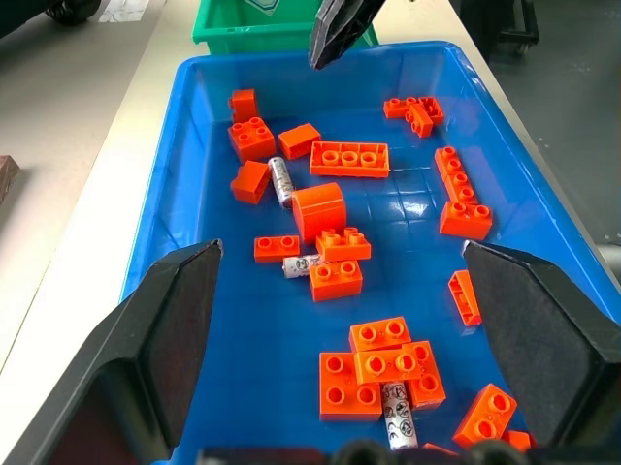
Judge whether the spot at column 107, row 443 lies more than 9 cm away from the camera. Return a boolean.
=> false
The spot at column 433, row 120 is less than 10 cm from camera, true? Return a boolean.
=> false
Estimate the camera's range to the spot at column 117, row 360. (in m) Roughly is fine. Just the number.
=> 0.06
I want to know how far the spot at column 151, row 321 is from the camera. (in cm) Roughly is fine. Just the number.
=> 6
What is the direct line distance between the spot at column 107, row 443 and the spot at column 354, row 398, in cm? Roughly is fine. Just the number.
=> 15
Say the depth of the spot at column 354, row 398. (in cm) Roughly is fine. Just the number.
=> 19
